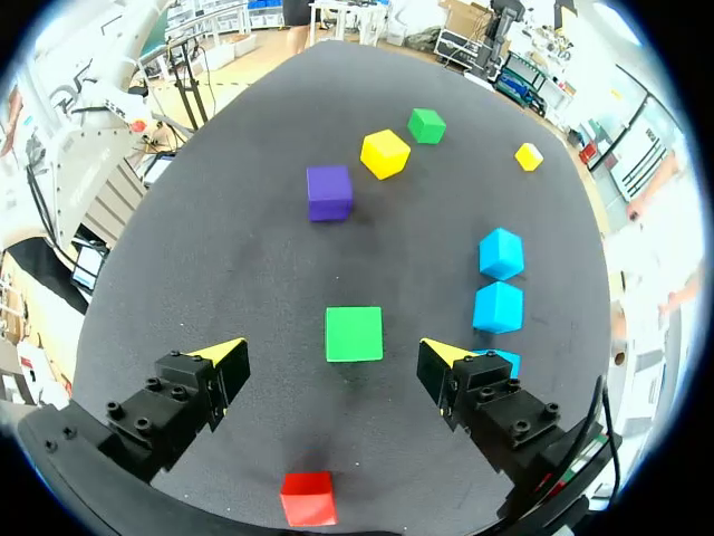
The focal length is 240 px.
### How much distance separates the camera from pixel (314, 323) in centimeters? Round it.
15 centimetres

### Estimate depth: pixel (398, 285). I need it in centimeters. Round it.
16 centimetres

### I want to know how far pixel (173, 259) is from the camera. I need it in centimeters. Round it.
15 centimetres

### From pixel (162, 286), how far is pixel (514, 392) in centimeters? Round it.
22 centimetres

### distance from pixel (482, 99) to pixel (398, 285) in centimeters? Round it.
44 centimetres

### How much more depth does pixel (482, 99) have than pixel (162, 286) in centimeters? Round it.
18 centimetres

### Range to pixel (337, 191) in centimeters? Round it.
15 centimetres

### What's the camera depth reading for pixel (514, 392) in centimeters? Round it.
5 centimetres

